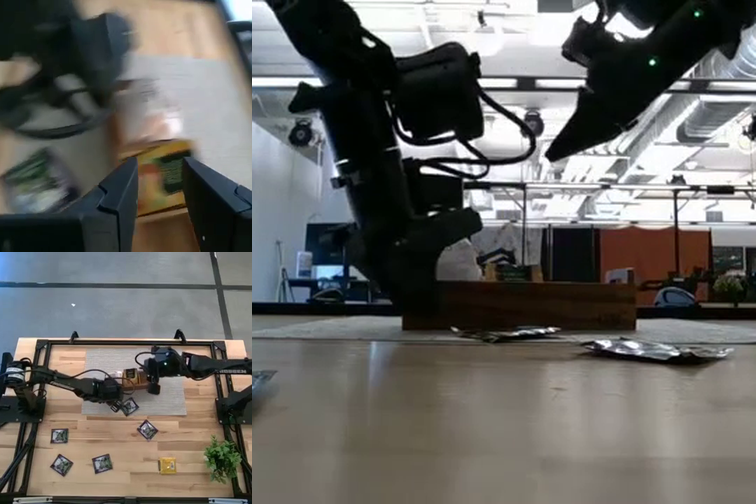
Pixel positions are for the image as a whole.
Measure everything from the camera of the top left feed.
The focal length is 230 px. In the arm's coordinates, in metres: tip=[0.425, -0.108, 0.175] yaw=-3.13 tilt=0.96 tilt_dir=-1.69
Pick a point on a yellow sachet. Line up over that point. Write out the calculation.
Yellow sachet: at (163, 178)
Where the gripper would land: (122, 229)
Gap right in the image ≈ 0.035 m
Gap up in the image ≈ 0.043 m
Image right, in the arm's axes = (cos(yaw), sin(yaw)) = (cos(-3.13), sin(-3.13)) = (-1.000, -0.012)
Image up, in the arm's axes = (-sin(yaw), cos(yaw)) = (0.012, -1.000)
Move = gap right · image right + gap up · image up = 0.035 · (-1.000, -0.012) + 0.043 · (0.012, -1.000) = (-0.034, -0.043) m
New position = tip + move = (0.425, -0.108) + (-0.034, -0.043) = (0.391, -0.151) m
Length of the move = √((-0.034)² + (-0.043)²) = 0.055 m
Lined up before the move (within 0.02 m)? 0.055 ≥ 0.02, so no
